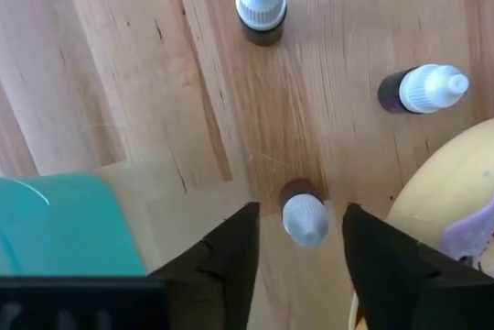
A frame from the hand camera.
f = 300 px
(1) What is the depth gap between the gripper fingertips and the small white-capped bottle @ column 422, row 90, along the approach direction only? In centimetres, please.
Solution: 0.8 cm.
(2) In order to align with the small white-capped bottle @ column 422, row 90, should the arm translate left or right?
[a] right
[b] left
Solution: [a]
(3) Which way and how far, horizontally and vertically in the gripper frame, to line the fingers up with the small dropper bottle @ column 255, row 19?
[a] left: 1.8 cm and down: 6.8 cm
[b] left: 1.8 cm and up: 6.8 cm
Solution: [b]
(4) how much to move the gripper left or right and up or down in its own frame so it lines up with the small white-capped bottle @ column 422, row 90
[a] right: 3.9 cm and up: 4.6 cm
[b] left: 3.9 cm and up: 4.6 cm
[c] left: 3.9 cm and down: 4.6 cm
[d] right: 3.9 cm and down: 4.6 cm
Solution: [a]
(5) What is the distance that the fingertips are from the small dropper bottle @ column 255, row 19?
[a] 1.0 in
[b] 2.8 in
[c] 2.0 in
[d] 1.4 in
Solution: [b]
